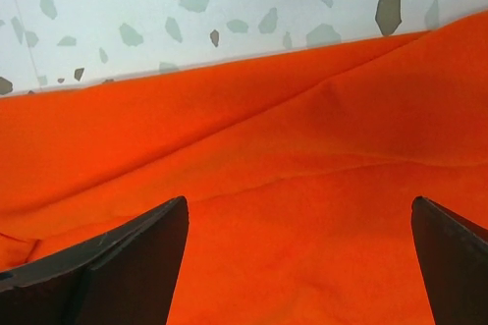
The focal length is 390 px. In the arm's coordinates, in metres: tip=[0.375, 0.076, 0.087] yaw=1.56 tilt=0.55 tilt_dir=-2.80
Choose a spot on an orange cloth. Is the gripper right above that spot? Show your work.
Orange cloth: pixel (299, 155)
Spot straight below the gripper: (326, 148)
Error right in the picture ≈ -0.015 m
Error up in the picture ≈ -0.005 m
Picture right, in the arm's axes = (cos(yaw), sin(yaw)) = (cos(1.56), sin(1.56)) = (0.011, 1.000)
Picture up, in the arm's axes = (-sin(yaw), cos(yaw)) = (-1.000, 0.011)
Move = error right * picture right + error up * picture up = -0.015 * (0.011, 1.000) + (-0.005) * (-1.000, 0.011) = (0.005, -0.015) m
Target = tip + move = (0.375, 0.076) + (0.005, -0.015) = (0.380, 0.061) m
Distance to move = sqrt(0.005^2 + (-0.015)^2) = 0.016 m
Lined up (within 0.02 m)? 0.016 < 0.02, so yes
